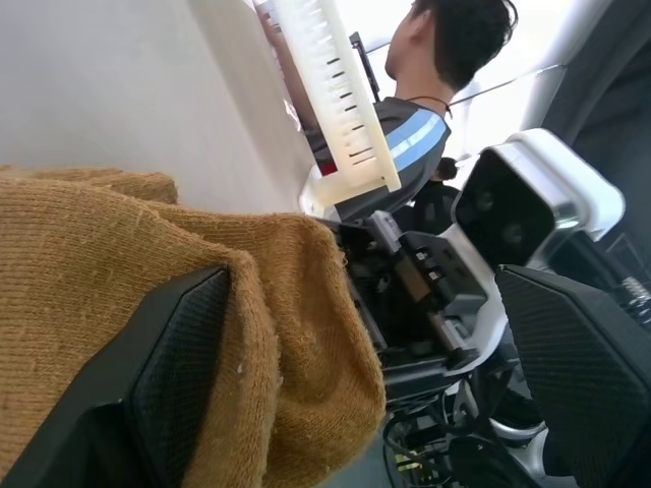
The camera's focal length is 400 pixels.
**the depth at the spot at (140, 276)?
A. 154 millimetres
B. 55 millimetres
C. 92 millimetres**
C.

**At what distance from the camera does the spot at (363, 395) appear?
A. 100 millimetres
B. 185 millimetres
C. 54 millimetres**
A.

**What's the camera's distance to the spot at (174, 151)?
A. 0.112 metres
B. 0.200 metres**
B.

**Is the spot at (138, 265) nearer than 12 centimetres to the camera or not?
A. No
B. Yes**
B.

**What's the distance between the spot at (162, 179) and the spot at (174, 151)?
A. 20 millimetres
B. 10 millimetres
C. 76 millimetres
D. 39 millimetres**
C.

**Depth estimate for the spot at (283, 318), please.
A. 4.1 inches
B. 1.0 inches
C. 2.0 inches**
A.

